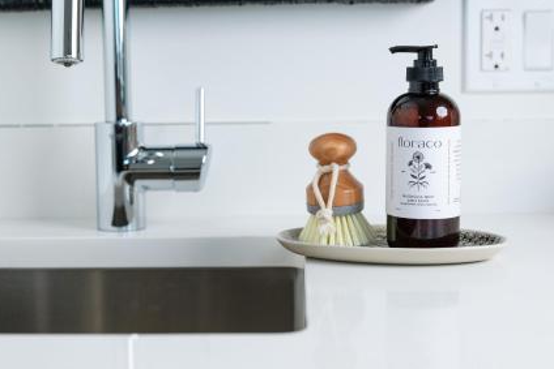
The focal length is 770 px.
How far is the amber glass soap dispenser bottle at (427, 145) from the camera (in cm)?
67.9
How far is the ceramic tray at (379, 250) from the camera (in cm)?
67.8
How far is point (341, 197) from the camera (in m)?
0.72
